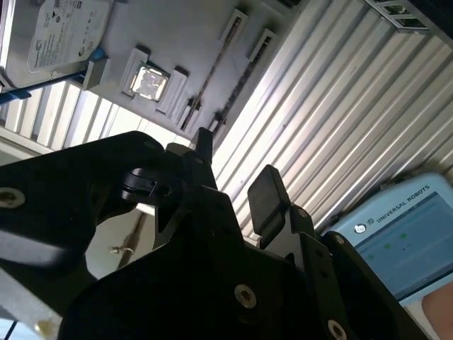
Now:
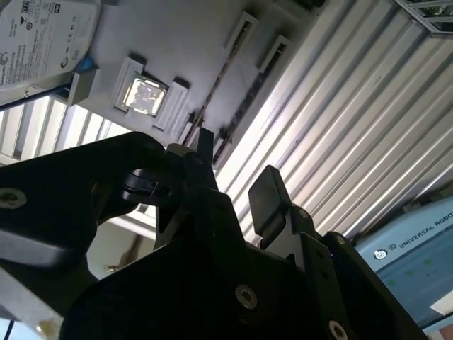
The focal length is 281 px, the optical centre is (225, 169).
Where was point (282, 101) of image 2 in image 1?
[270, 88]
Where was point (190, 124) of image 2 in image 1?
[188, 108]
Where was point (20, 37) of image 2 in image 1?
[51, 27]
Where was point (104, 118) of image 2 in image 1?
[113, 103]
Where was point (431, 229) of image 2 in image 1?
[404, 205]
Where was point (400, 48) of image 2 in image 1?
[372, 41]
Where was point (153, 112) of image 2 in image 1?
[157, 98]
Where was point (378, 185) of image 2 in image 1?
[357, 165]
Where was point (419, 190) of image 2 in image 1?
[394, 170]
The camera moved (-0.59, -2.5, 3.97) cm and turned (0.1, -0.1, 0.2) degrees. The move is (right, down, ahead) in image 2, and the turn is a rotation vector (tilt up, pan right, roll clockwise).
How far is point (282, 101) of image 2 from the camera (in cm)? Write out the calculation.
In image 1: (270, 88)
Lens distortion: small
With the camera's turn undone = (270, 88) rotated by (-0.1, 0.1, -0.2) degrees = (270, 88)
Parallax in y = 88 - 101 = -13 px
Pixels from centre = 88 - 169 = -81 px
Depth = (focal length * move down - pixels from centre * move ahead) / parallax = (281 * (-2.5) - (-81) * 3.97) / (-13) = (-702.5 - (-321.57)) / (-13) = -380.93 / (-13) = 29.3 cm
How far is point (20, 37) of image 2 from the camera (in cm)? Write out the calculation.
In image 1: (51, 27)
Lens distortion: small
With the camera's turn undone = (51, 27) rotated by (-0.1, 0.1, -0.2) degrees = (51, 28)
Parallax in x = 51 - 20 = 31 px
Pixels from centre = 51 - 225 = -174 px
Depth = (focal length * move right - pixels from centre * move ahead) / parallax = (281 * (-0.59) - (-174) * 3.97) / 31 = (-165.79 - (-690.78)) / 31 = 524.99 / 31 = 16.9 cm
